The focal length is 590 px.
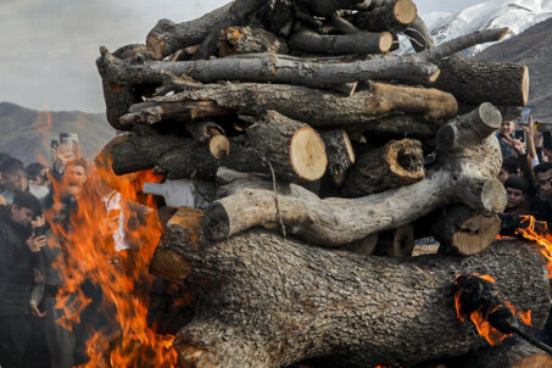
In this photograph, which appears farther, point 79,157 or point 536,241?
point 79,157

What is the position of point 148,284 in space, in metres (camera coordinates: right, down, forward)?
(-1.17, 0.92, 5.50)

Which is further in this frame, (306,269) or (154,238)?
(154,238)

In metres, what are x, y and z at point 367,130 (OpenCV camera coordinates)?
(0.86, -0.50, 5.44)

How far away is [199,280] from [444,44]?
2810 millimetres

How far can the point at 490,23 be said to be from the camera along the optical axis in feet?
251

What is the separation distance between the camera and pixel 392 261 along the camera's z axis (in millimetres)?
5021

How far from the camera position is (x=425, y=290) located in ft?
15.9

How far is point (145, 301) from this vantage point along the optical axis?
5.41m

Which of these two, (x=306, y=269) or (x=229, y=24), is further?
(x=229, y=24)

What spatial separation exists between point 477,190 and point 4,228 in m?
5.79

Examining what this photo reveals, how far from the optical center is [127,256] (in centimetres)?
553

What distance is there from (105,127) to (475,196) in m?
44.8

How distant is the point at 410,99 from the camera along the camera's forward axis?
17.2ft

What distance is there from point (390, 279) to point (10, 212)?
5.32 metres

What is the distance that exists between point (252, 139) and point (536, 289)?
9.38 feet

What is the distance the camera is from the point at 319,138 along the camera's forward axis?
4.97m

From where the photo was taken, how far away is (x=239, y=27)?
5.66 m

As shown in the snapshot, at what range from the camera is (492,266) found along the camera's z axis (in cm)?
512

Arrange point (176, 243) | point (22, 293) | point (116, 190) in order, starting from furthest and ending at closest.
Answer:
point (22, 293), point (116, 190), point (176, 243)

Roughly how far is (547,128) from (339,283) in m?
6.85

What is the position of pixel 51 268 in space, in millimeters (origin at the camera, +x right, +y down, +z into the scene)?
(-2823, 1071, 7679)

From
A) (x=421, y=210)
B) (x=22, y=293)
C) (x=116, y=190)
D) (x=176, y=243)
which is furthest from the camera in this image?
(x=22, y=293)
